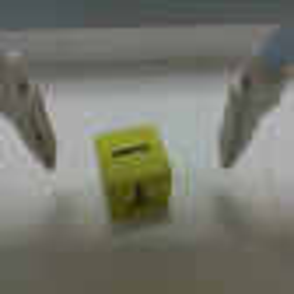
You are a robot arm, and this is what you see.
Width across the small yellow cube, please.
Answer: Approximately 32 mm
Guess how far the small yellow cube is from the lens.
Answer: Approximately 176 mm
